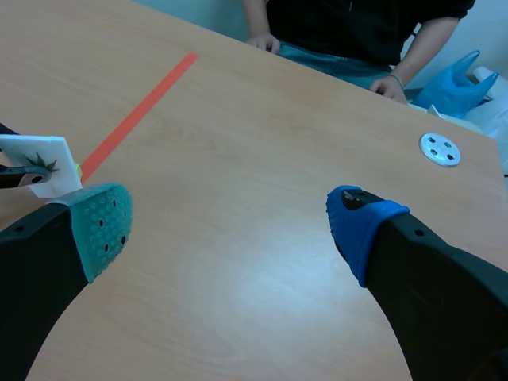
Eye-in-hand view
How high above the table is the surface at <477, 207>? 0.000 m
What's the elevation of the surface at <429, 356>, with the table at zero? 0.262 m
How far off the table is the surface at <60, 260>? 0.240 m
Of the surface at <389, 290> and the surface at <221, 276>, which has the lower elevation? The surface at <221, 276>
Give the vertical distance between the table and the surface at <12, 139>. 0.089 m
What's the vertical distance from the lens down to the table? 0.338 m
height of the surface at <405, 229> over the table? 0.271 m
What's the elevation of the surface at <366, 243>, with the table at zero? 0.254 m
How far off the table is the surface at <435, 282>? 0.275 m
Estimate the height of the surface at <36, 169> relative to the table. 0.068 m
